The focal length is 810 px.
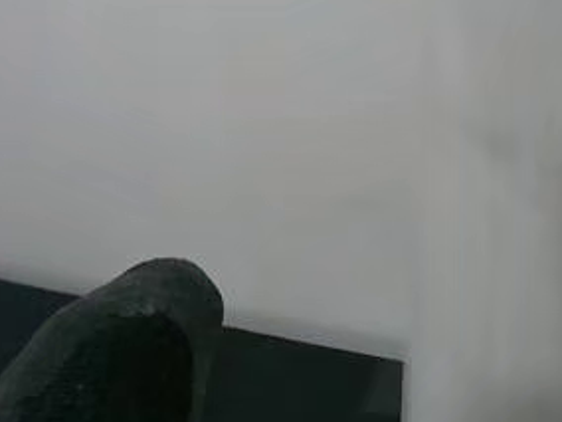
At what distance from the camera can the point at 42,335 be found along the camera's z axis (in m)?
0.086

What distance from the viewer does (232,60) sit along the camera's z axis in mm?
401

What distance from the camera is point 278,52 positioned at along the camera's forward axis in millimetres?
385

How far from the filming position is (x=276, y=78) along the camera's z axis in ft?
1.291

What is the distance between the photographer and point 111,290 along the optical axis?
0.300ft

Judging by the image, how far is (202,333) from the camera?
93mm
